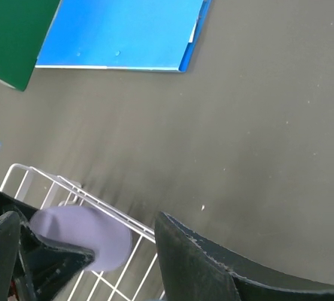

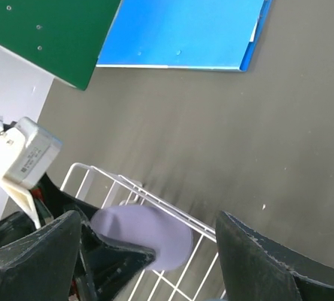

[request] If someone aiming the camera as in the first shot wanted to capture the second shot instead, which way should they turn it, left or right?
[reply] left
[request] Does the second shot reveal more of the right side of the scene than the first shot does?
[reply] no
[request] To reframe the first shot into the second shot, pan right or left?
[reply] left
